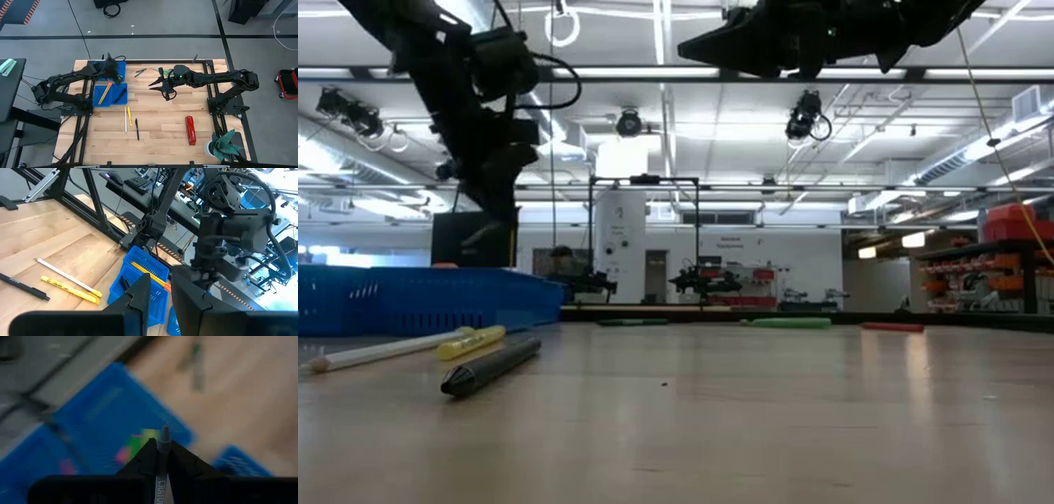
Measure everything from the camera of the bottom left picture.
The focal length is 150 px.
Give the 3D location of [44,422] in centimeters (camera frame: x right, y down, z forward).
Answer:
(-15.6, 0.2, 22.2)

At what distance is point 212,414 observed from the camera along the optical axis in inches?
9.05

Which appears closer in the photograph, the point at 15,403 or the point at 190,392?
the point at 190,392

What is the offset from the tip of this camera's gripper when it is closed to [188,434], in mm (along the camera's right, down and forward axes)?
(36, -3, 68)

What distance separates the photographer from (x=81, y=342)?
4.541 feet

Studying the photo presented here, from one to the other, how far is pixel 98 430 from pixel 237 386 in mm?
232

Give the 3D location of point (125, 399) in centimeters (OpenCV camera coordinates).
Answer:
(-4.0, -3.6, 24.9)

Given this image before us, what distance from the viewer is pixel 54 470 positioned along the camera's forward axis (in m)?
0.238

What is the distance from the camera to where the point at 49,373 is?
4.431 ft

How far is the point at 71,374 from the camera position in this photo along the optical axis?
1314 mm

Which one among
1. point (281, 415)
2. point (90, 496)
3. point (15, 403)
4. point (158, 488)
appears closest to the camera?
point (90, 496)

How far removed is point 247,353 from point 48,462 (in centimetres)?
37.1

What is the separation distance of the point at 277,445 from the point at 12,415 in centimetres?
176.5

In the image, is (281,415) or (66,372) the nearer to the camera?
(281,415)

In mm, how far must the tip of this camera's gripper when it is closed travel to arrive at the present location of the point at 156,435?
113

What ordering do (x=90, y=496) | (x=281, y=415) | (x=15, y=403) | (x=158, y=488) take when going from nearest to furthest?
1. (x=90, y=496)
2. (x=158, y=488)
3. (x=281, y=415)
4. (x=15, y=403)

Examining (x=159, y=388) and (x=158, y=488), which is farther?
(x=159, y=388)

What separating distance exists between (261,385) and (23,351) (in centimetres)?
195.7

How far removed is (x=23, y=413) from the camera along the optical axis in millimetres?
1293

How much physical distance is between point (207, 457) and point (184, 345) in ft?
0.630

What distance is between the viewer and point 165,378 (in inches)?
10.03

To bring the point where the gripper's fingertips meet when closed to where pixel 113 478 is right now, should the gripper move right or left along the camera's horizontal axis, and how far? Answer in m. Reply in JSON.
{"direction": "left", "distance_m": 0.019}

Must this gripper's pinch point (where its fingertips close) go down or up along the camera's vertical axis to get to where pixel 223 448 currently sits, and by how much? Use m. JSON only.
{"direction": "down", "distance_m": 0.021}

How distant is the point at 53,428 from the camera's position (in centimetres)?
21.2

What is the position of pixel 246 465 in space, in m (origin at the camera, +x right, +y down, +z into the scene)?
(0.106, 0.048, 0.164)

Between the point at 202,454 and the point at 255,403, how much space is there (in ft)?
0.363

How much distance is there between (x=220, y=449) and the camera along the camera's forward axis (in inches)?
8.53
